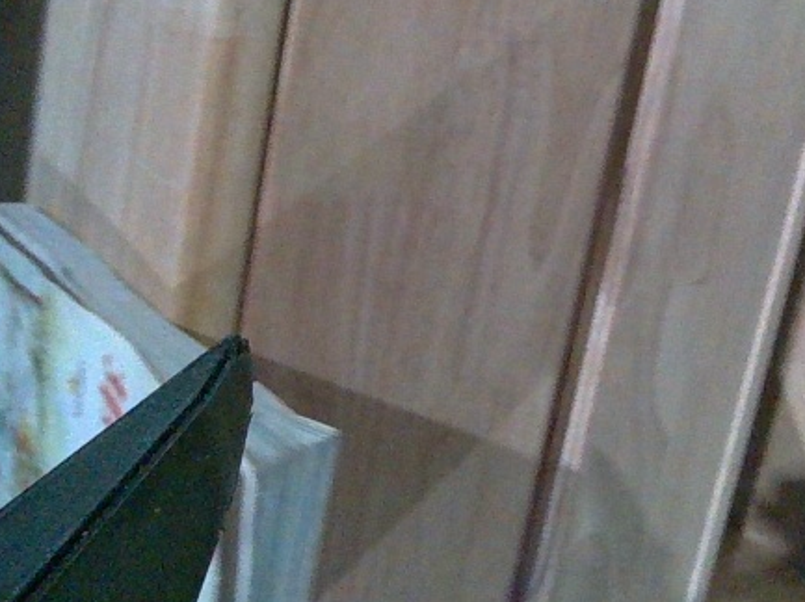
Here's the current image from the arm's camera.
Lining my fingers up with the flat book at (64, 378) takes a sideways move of 4.6 inches left.
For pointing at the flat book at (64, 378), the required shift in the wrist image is down.
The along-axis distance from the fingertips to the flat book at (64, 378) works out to 2.5 inches.
